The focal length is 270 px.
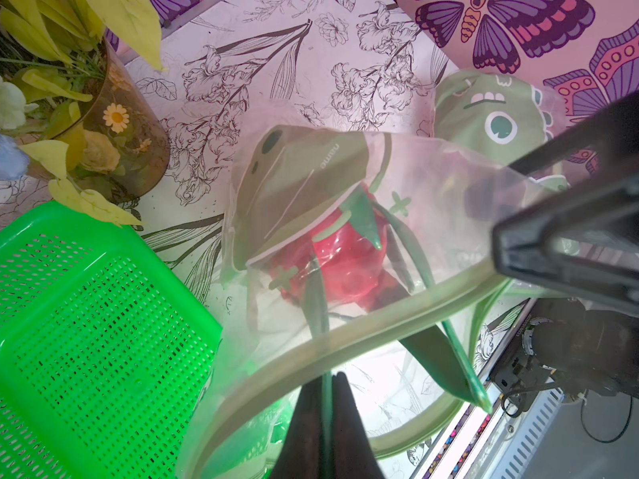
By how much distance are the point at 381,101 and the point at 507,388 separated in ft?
1.578

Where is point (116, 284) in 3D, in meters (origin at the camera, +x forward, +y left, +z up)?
(0.368, 0.271, -0.055)

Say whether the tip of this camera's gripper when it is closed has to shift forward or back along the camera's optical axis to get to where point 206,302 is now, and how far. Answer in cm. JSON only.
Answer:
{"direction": "forward", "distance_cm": 28.6}

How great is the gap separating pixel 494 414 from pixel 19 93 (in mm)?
661

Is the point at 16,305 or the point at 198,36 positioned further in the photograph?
the point at 198,36

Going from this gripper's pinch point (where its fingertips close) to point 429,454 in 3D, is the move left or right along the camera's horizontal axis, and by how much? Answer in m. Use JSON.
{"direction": "right", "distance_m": 0.158}

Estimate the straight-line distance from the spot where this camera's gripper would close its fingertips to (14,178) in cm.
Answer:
28.6

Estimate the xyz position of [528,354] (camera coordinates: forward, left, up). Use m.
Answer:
(0.413, -0.328, -0.168)

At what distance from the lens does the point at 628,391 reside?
11.44 inches

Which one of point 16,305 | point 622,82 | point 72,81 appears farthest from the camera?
point 622,82

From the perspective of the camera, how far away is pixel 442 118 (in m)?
0.400

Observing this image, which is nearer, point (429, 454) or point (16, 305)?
point (16, 305)

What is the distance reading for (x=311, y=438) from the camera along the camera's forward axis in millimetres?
63

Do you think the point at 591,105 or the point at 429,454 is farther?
the point at 591,105

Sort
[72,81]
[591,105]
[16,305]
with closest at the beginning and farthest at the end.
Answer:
[72,81] → [16,305] → [591,105]

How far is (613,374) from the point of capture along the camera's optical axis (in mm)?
291

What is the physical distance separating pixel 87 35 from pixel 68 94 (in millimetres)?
59

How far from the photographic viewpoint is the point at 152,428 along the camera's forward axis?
0.348 m

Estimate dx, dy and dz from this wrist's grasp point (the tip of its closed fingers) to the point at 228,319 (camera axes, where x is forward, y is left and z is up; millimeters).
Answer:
(282, 129, -55)

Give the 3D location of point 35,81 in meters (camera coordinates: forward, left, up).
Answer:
(0.225, 0.233, 0.122)

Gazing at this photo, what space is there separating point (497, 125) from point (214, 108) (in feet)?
1.371

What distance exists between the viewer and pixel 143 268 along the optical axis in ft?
1.226

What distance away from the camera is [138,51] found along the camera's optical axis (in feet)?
0.619

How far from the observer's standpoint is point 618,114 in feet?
0.372

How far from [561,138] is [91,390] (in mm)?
507

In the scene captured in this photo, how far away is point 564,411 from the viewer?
0.422 meters

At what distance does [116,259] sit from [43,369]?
143 millimetres
